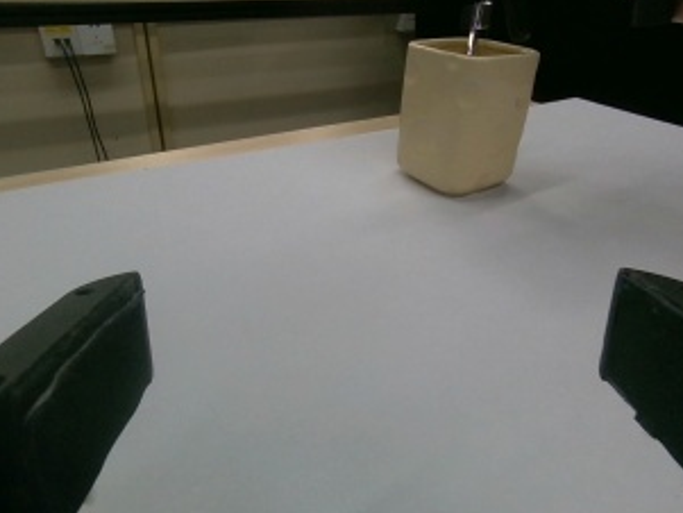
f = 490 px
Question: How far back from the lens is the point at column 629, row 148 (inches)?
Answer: 20.8 inches from the camera.

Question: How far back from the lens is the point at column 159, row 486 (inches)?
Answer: 7.1 inches from the camera.

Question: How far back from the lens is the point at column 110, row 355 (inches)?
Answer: 3.0 inches from the camera.

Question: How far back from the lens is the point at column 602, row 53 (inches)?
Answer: 41.0 inches from the camera.

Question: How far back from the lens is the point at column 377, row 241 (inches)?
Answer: 13.4 inches from the camera.

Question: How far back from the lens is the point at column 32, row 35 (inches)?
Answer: 46.6 inches from the camera.

